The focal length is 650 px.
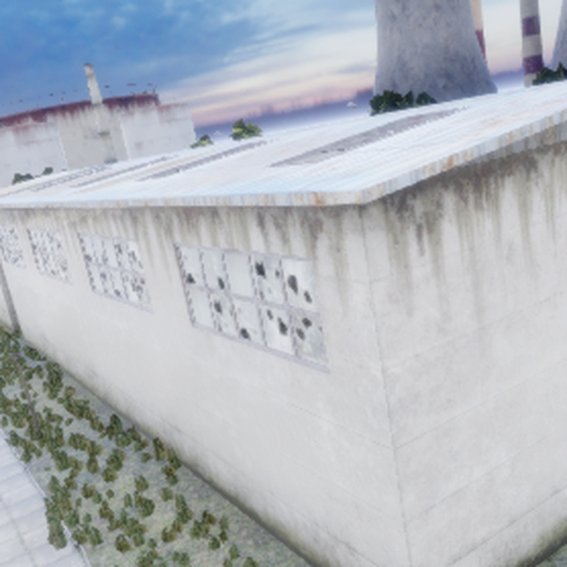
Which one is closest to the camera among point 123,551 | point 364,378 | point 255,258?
point 364,378

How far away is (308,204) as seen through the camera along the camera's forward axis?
31.7 ft

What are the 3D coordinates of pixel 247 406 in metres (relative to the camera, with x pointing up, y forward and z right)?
(-2.76, 14.38, -0.79)

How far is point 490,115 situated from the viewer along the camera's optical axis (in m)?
12.6

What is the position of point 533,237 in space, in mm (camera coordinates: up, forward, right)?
(786, 11555, 4406)

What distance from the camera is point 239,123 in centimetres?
7947

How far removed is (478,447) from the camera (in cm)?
1132

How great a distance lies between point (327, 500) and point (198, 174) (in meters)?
9.09

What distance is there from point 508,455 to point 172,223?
8724 millimetres

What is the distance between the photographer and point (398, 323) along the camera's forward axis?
1000 centimetres

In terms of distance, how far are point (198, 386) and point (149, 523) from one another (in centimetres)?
382

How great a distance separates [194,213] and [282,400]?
14.4ft

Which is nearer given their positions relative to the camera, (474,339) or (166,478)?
(474,339)

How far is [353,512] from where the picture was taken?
1174cm

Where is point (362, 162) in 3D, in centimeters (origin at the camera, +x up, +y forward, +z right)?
(203, 1117, 133)

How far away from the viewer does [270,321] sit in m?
31.5

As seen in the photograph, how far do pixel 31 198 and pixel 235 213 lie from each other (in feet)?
58.8

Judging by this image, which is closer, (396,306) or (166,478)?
(396,306)

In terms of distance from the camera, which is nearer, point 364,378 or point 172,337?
point 364,378

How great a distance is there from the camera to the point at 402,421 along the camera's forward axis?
33.7 ft

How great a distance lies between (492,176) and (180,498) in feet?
38.0

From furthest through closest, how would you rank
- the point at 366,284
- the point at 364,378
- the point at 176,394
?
the point at 176,394, the point at 364,378, the point at 366,284

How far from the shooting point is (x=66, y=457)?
2057cm
